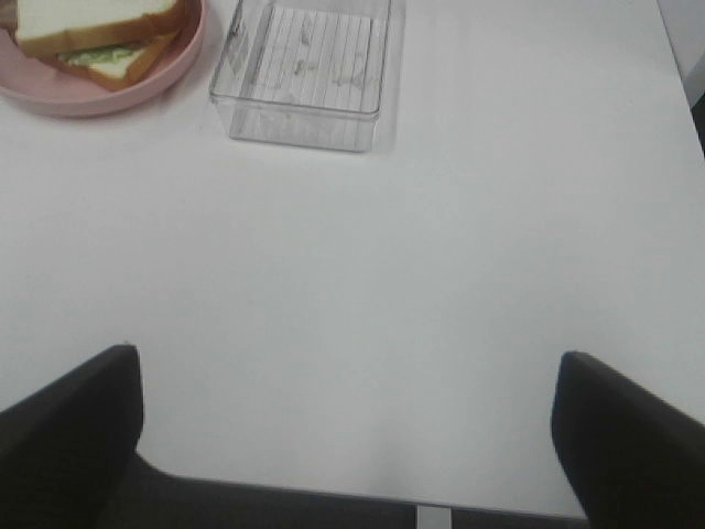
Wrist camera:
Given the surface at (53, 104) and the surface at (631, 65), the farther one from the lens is the surface at (631, 65).
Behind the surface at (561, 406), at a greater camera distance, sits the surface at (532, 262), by 11.6 inches.
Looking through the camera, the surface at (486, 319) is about 15.3 inches away.
